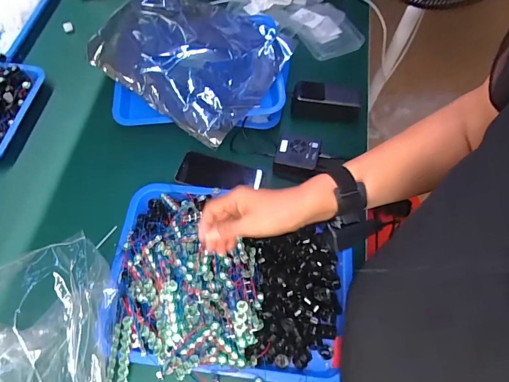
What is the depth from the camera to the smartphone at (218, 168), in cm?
69.9
